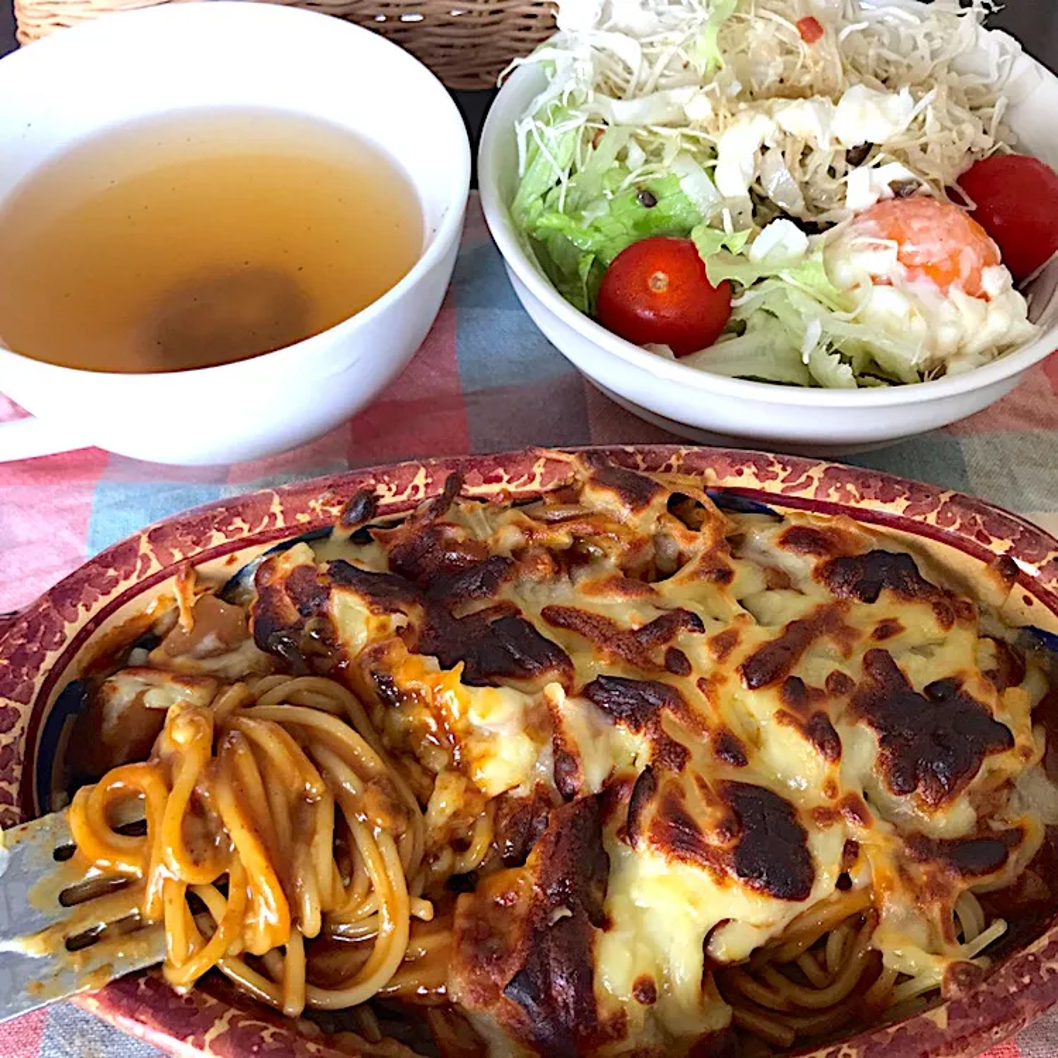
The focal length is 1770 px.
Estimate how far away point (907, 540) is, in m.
0.342
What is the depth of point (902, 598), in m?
0.327
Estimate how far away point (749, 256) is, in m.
0.398
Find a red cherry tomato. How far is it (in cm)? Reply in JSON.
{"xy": [663, 296], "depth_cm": 39.0}
